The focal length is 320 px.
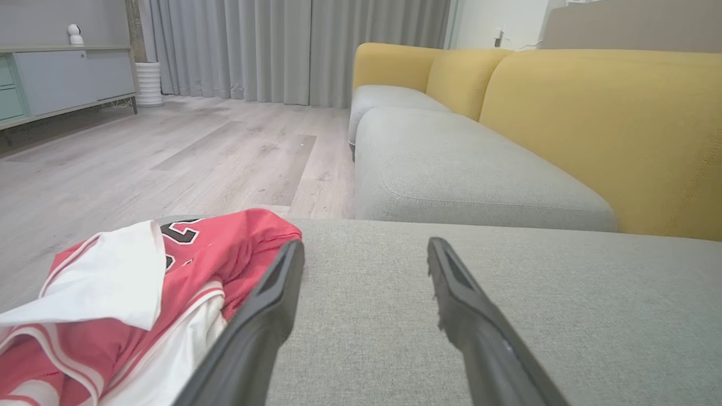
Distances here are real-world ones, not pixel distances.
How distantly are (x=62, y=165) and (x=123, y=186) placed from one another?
0.46 metres

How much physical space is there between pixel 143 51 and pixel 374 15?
2222 millimetres

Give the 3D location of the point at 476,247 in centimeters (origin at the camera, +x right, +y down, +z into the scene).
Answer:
(14.6, 5.6, 40.1)

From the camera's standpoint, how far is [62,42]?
7.232 ft

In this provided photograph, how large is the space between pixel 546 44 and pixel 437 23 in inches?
82.66

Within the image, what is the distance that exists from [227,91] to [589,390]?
156.98 inches

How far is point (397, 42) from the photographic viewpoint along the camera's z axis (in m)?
3.49

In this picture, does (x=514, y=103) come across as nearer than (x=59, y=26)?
Yes

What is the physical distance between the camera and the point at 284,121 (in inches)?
109.33

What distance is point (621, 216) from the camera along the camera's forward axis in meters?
0.73

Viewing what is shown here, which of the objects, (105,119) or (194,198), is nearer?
(194,198)

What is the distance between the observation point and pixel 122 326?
0.672ft

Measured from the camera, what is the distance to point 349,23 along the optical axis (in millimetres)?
3390

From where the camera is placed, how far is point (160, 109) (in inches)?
110.64

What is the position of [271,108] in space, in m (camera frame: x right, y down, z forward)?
(-0.914, -0.966, 3.308)

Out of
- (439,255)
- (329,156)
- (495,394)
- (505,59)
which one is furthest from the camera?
(329,156)

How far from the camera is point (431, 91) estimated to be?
8.346ft

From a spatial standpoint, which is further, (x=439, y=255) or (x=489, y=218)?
(x=489, y=218)

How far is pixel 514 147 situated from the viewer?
1016 millimetres

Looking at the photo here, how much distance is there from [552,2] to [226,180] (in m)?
1.85

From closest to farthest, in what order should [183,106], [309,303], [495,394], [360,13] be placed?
[495,394], [309,303], [183,106], [360,13]

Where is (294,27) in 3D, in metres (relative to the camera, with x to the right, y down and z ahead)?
(-0.691, -1.810, 3.371)

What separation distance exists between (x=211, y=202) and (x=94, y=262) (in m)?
1.09
